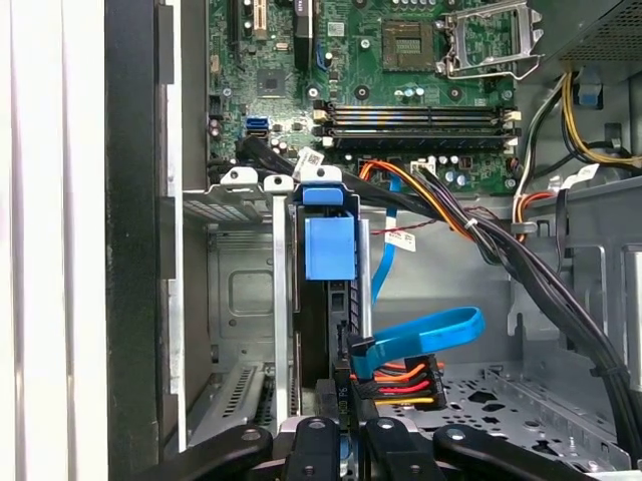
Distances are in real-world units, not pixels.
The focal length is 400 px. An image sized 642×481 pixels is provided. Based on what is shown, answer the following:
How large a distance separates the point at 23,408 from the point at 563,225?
41.7 cm

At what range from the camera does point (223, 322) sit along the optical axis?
1.034 feet

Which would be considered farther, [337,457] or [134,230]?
[134,230]

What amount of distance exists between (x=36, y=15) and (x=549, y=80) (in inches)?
16.65

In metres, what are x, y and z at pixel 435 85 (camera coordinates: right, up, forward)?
(0.093, 0.129, 0.316)

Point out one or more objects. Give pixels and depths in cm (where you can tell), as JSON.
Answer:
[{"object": "blue flat cable", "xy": [421, 336]}, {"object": "disk", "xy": [326, 302], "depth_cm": 17.1}]

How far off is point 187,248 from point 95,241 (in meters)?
0.117

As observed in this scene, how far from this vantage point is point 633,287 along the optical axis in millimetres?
171

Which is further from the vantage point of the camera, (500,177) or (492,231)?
(500,177)

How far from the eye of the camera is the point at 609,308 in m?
0.227

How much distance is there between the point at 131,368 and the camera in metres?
0.145

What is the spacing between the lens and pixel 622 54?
287mm

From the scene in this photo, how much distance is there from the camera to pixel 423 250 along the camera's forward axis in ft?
1.087

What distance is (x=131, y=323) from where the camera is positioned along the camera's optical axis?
14.6 centimetres

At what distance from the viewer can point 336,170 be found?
166 millimetres

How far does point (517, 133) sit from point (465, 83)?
59 millimetres

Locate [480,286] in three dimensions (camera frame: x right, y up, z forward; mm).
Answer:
(135, -33, 332)

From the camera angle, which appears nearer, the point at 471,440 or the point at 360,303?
the point at 471,440
